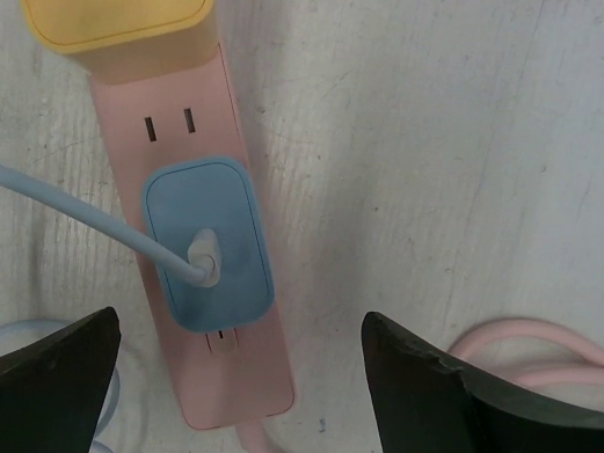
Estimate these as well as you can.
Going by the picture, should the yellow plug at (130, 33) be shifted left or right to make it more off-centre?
Left
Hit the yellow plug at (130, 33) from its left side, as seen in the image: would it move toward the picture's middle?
Yes
